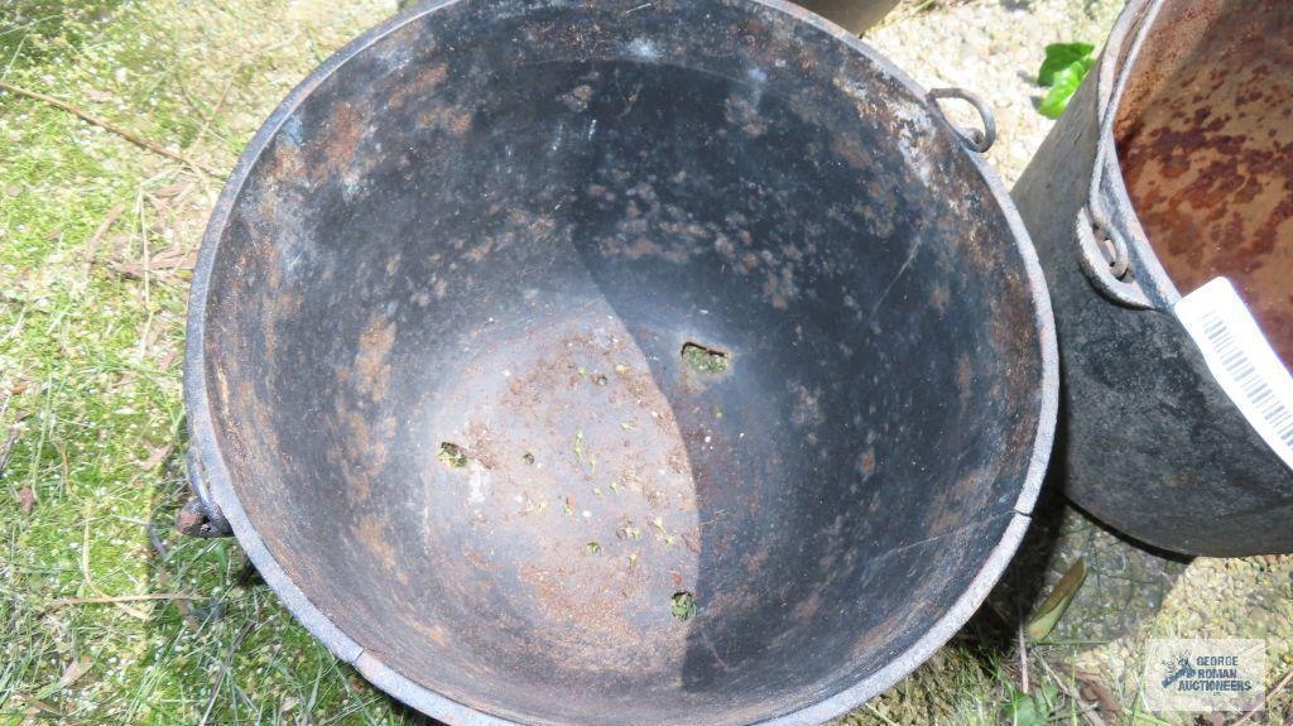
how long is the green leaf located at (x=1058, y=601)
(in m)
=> 0.066 metres
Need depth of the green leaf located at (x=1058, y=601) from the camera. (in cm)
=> 77.5 centimetres
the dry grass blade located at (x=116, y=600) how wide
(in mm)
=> 4 millimetres
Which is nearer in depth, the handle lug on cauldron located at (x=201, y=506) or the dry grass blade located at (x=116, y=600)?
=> the handle lug on cauldron
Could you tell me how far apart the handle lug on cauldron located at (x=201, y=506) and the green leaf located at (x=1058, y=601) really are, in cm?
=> 56.8 centimetres
